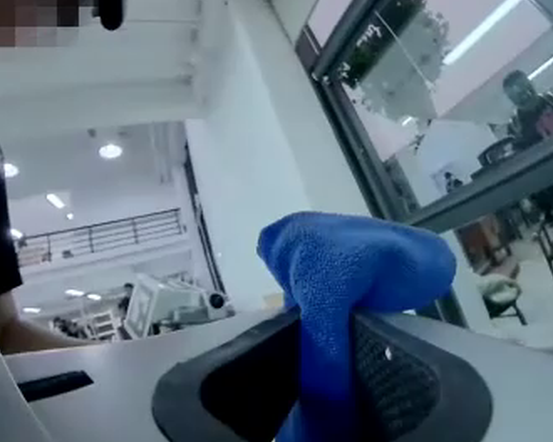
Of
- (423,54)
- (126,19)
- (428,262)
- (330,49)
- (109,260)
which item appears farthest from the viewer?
(109,260)

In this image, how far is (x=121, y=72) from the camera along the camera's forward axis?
1784 mm

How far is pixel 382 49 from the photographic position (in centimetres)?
76.3

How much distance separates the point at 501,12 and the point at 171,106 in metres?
2.32

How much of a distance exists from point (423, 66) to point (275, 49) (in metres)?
0.76

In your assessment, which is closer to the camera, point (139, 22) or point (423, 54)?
point (423, 54)

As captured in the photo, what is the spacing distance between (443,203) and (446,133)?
0.23 metres

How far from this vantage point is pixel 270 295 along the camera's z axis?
1.57 meters

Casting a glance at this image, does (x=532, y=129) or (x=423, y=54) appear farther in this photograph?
(x=423, y=54)

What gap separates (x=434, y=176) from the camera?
741mm

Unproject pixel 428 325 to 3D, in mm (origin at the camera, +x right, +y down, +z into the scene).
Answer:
(53, 40, 79)

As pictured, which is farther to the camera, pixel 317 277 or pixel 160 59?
pixel 160 59

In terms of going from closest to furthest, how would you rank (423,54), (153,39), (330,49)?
(423,54) → (330,49) → (153,39)

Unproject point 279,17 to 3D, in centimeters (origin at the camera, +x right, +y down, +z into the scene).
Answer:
(-3.1, -113.6, 116.6)

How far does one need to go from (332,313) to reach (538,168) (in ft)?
2.30

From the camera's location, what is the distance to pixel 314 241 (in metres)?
0.11

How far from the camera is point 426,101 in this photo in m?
0.69

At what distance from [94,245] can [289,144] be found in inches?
291.18

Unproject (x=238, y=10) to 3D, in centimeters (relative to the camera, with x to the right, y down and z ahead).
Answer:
(-25.9, -114.0, 113.3)

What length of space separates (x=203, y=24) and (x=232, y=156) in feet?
3.26

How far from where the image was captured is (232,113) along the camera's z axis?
1.46 m

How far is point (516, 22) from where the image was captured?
0.35m

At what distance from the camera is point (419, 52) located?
65.0 centimetres
